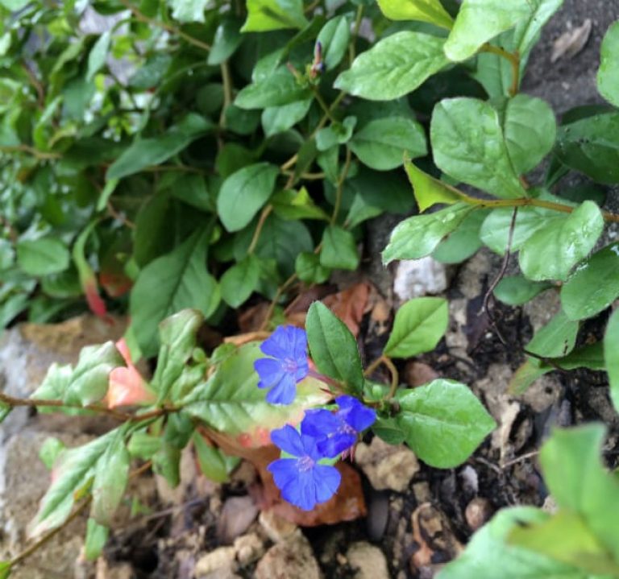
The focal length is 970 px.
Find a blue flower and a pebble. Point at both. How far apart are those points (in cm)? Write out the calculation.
Blue flower: at (302, 470), depth: about 25.0 cm
Pebble: at (387, 465), depth: about 31.1 cm
Gap in the image plane: about 2.8 cm
Depth gap = 31.1 - 25.0 = 6.1 cm
Straight-line distance = sqrt(gap in the image plane^2 + depth gap^2) = sqrt(2.8^2 + 6.1^2) = 6.7 cm
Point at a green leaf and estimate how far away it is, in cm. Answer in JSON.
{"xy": [247, 399], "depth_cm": 30.0}
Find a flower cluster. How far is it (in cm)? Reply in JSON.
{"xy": [317, 449], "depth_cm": 24.0}
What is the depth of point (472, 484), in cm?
29.6
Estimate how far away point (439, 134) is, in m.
0.264
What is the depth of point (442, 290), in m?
0.326
